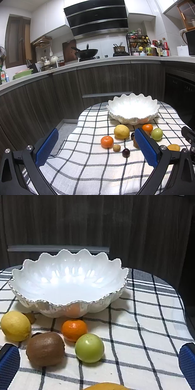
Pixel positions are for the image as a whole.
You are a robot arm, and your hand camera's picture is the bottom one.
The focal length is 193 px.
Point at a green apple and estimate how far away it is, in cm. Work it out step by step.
Pixel: (89, 347)
Edge pixels: (74, 348), (104, 348)
Apparent size = 104 - 74 = 30 px
True size ≈ 4.7 cm
Distance from the camera = focal length * true size / apparent size = 193 * 4.7 / 30 = 30.2 cm
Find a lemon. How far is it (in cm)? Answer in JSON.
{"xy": [15, 325], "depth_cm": 31.0}
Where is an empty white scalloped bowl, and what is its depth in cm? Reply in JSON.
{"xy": [70, 278], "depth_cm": 54.9}
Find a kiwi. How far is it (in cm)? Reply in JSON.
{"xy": [45, 349], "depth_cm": 26.8}
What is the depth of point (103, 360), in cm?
30.6
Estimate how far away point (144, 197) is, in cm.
86.0
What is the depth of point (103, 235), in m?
0.973
